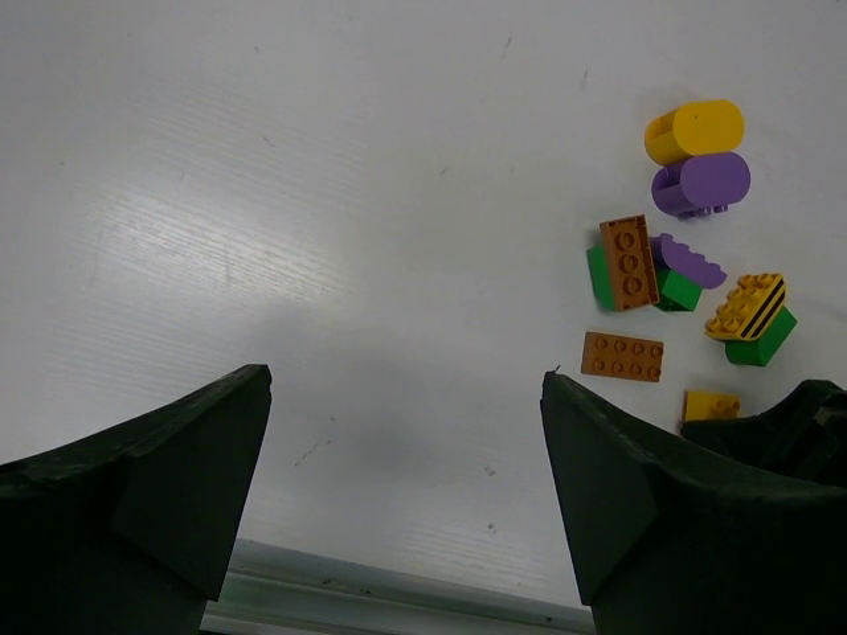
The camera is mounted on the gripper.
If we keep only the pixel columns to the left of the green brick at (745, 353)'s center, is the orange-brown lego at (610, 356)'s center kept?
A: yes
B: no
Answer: A
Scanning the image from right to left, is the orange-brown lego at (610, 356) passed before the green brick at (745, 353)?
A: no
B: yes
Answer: A
